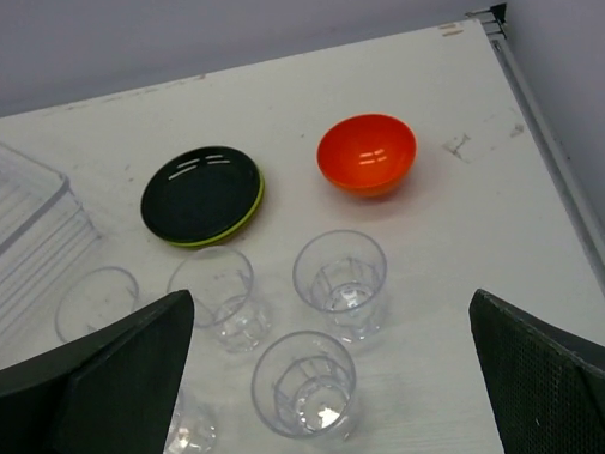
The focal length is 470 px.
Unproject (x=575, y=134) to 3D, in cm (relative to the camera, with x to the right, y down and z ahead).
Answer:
(32.1, -10.8, 53.2)

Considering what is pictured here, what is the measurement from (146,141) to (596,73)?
1.912 feet

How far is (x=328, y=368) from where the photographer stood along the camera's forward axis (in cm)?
44.1

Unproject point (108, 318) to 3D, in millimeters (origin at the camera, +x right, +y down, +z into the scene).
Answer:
(-199, 94, 494)

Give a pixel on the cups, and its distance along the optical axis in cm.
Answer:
[304, 383], 44.3 cm

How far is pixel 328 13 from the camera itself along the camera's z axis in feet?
2.33

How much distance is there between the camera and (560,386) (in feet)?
0.29

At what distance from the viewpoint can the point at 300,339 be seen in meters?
0.41

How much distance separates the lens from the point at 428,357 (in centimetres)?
43.7

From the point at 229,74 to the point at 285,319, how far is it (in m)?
0.44

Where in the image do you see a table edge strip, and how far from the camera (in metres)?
[562, 167], 0.539 metres

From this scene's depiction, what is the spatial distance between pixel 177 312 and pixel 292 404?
1.068 ft

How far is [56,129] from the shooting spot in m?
0.77

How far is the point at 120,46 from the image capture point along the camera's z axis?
75.6 centimetres

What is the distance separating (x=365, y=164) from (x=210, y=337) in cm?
26.0

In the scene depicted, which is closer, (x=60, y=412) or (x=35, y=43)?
(x=60, y=412)

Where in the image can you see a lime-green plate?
(254, 203)

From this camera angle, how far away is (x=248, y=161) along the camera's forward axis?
23.36 inches

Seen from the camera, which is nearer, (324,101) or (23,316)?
(23,316)

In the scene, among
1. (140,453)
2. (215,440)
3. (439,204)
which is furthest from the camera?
(439,204)
